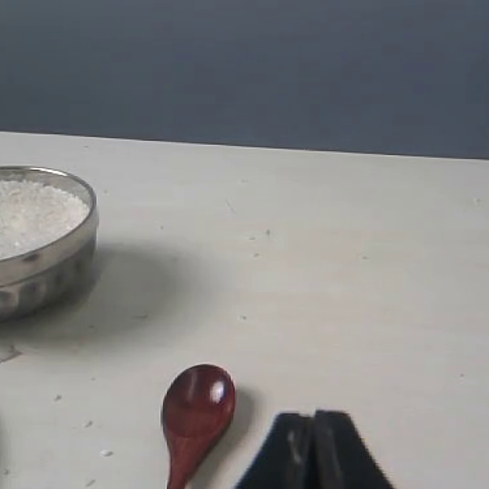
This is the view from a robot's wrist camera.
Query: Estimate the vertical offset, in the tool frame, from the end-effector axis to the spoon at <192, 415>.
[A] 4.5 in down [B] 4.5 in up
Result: [A] 4.5 in down
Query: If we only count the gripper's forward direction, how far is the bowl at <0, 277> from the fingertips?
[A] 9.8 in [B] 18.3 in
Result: [A] 9.8 in
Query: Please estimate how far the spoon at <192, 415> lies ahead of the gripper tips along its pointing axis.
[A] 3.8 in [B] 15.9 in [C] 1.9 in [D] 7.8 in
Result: [D] 7.8 in
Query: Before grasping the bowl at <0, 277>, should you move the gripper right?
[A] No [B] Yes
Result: [A] No
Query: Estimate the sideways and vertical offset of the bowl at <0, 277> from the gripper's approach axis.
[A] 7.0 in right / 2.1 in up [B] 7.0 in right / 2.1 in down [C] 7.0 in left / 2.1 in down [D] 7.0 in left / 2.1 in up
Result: [C] 7.0 in left / 2.1 in down
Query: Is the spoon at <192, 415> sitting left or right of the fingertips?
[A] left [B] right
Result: [A] left
